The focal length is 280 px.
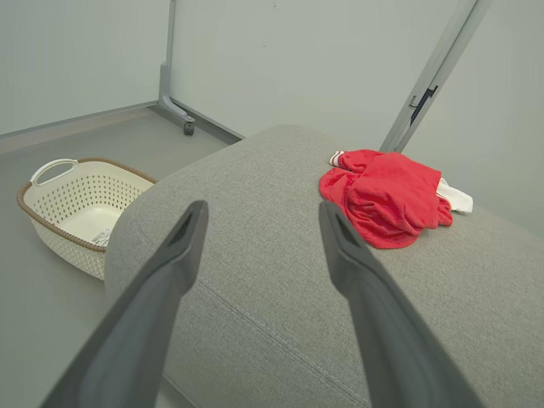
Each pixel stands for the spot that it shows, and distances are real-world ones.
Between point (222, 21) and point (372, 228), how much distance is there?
2.999ft

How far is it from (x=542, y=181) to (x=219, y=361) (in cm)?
88.9

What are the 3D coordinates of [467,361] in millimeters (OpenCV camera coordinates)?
(188, 152, 274)

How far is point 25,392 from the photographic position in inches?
15.30

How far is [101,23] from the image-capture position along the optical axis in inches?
30.87

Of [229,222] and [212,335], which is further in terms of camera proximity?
[229,222]

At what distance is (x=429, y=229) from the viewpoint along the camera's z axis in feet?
1.313

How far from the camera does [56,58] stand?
2.381 feet

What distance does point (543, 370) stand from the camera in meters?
0.277

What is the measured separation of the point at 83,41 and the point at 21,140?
373 mm

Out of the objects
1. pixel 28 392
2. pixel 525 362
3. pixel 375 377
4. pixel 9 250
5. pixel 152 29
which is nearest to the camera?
pixel 375 377

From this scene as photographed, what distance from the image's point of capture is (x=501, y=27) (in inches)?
24.82

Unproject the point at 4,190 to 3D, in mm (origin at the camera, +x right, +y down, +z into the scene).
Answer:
(-689, -33, 649)

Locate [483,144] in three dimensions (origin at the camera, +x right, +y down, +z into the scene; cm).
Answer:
(56.1, -15.9, 75.4)

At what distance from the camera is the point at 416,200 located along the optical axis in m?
0.369

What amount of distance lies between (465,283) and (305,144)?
33.8 centimetres

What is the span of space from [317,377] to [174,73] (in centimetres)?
118.6

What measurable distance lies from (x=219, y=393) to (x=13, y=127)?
2.962ft

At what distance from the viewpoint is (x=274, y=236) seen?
339mm

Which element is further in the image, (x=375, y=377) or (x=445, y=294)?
(x=445, y=294)

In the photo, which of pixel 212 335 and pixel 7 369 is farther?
pixel 7 369

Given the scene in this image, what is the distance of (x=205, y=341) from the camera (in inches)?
11.53

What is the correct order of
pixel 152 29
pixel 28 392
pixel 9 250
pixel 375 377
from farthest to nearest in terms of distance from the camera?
pixel 152 29 → pixel 9 250 → pixel 28 392 → pixel 375 377
